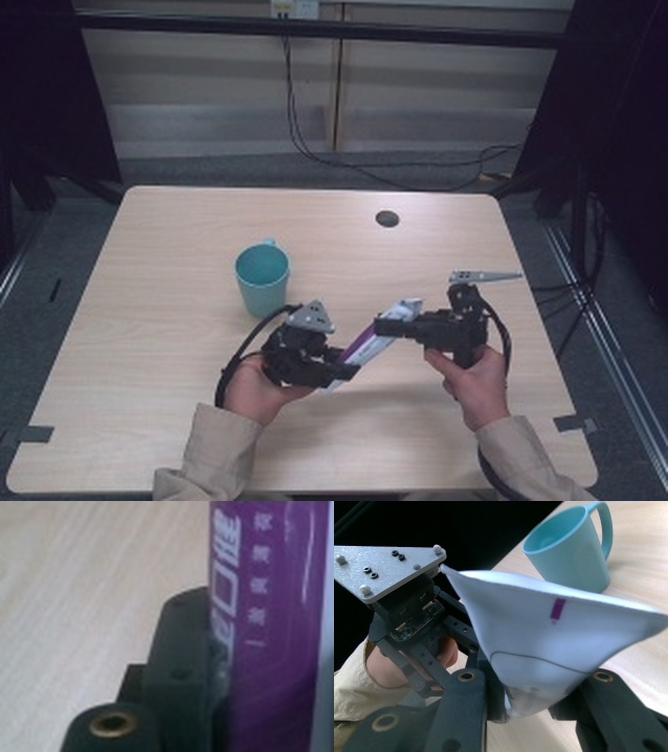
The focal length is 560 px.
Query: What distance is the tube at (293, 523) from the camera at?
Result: around 7.4 cm
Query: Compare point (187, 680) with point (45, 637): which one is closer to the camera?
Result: point (187, 680)
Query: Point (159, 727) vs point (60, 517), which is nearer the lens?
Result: point (159, 727)
